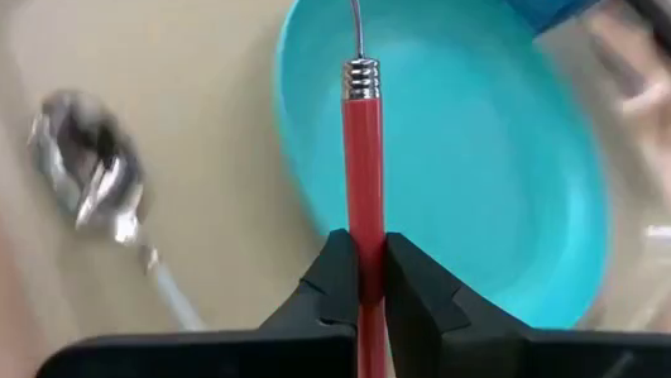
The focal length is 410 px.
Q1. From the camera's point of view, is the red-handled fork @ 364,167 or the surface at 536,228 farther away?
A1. The surface at 536,228.

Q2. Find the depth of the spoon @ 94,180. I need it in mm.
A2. 179 mm.

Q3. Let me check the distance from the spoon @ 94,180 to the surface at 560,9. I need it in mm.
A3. 320 mm.

